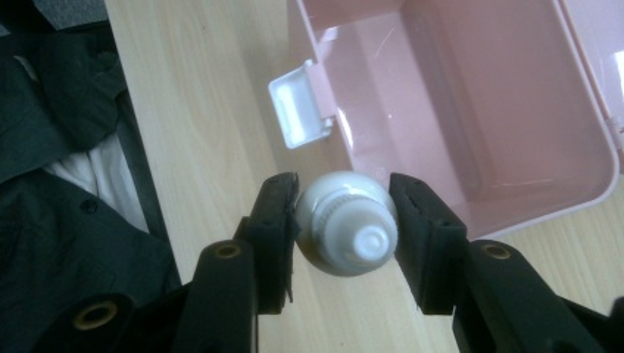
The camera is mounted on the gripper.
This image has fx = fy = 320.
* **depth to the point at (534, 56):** 22.6 centimeters
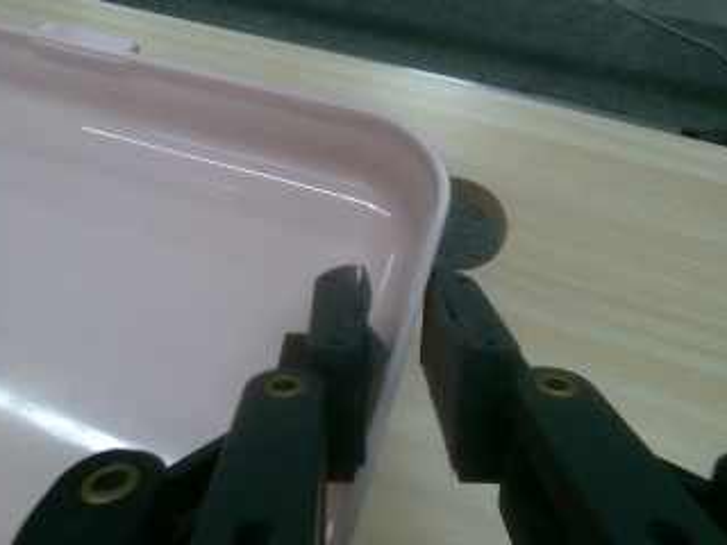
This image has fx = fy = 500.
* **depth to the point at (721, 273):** 22.4 centimeters
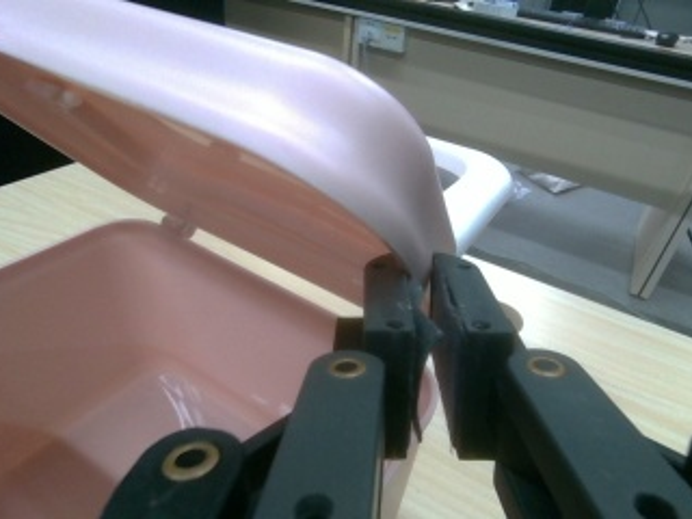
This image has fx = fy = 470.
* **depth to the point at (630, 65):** 107.4 centimeters
